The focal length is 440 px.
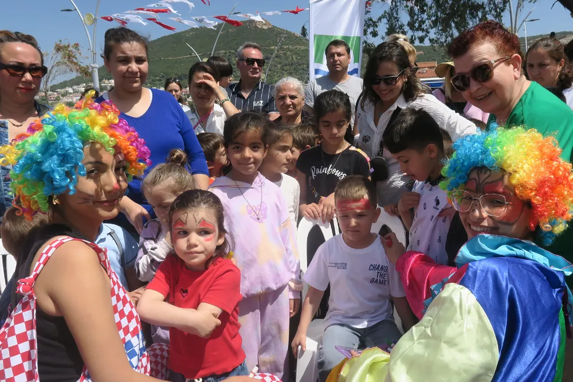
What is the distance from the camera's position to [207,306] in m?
2.09

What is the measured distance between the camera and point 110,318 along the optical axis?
1.51m

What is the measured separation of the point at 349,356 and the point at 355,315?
0.37m

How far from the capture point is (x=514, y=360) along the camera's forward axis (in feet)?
4.90

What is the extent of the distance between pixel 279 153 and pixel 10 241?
6.27 ft

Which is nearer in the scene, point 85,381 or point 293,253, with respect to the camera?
point 85,381

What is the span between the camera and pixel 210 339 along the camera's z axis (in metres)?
2.16

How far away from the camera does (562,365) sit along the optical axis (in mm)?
1656

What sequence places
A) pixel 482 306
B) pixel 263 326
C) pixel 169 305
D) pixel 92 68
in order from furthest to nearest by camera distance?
pixel 92 68
pixel 263 326
pixel 169 305
pixel 482 306

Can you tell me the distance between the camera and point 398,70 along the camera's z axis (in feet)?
11.7

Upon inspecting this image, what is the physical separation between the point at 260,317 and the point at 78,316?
64.2 inches

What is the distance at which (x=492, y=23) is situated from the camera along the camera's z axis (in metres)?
2.32

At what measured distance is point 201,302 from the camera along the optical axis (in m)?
2.11

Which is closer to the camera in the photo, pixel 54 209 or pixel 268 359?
pixel 54 209

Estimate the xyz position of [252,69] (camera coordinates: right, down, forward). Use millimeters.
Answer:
(-407, -1454, 5266)

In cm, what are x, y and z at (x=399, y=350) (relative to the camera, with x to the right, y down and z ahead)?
(38, 54, 149)

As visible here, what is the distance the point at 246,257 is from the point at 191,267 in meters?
0.58

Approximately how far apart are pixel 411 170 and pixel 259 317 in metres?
1.35

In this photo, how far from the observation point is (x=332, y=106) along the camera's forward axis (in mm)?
3650

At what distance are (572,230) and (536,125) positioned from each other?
1.73ft

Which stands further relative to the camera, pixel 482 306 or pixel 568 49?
pixel 568 49

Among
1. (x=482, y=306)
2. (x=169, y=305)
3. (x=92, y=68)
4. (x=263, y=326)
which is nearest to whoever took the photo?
(x=482, y=306)

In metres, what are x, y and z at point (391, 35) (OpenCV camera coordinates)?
(1.08, -1.59, 4.53)
